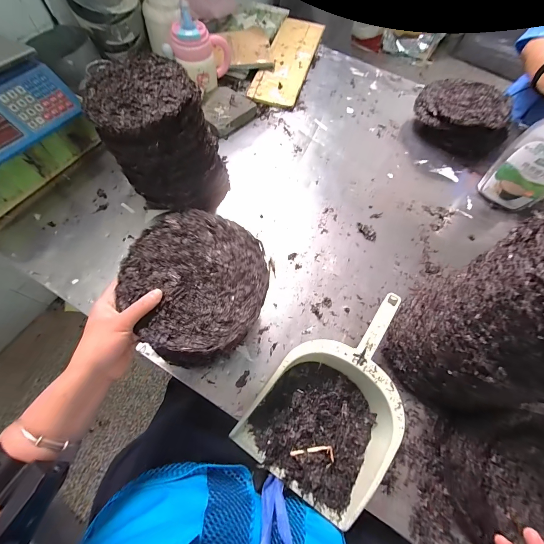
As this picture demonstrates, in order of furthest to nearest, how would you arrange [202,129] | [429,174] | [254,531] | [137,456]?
[429,174], [202,129], [137,456], [254,531]

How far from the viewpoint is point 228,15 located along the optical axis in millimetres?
951

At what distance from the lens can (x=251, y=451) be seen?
435mm

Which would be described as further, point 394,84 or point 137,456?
point 394,84

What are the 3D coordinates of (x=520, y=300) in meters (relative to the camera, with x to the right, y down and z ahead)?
(0.268, 0.030, 0.286)

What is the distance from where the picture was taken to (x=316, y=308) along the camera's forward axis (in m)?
0.562

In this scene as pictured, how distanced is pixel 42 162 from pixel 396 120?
97.1 cm

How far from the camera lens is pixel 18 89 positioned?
53.7 cm

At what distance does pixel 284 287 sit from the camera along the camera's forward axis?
578mm

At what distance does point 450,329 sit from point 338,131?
2.141ft

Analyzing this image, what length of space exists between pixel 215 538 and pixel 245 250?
343 mm

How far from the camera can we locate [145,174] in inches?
21.32

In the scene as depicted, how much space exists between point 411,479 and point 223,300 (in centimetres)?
43.7

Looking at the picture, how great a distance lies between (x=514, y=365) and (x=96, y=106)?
2.446 ft

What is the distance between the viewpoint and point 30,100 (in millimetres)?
547

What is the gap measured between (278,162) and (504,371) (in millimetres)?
640

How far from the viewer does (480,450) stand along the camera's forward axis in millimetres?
401

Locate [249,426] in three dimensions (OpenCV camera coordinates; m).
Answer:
(-0.038, 0.262, 0.450)

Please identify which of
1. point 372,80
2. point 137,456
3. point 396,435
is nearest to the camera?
point 396,435

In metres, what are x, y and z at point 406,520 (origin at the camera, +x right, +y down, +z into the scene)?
(0.212, 0.393, 0.420)

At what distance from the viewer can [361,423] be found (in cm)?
45.7

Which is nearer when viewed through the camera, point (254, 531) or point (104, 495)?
point (254, 531)

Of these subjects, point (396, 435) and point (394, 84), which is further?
point (394, 84)
